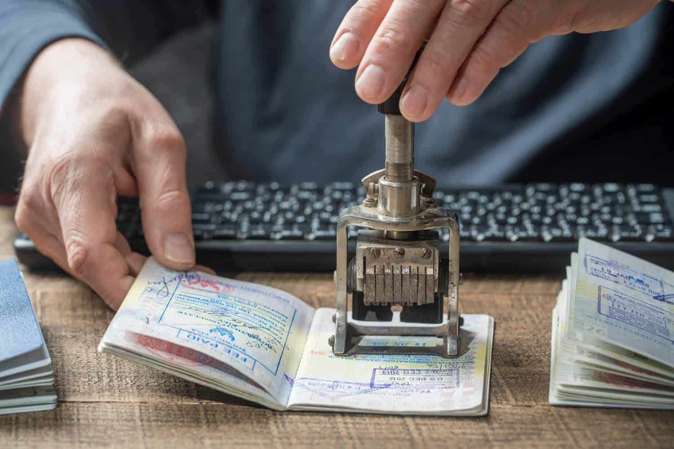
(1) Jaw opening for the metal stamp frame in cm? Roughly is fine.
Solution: approximately 5 cm
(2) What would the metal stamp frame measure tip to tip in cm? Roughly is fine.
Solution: approximately 8 cm
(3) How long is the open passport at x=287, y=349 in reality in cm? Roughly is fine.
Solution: approximately 17 cm
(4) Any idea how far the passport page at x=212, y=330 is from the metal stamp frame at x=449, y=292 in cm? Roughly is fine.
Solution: approximately 11 cm
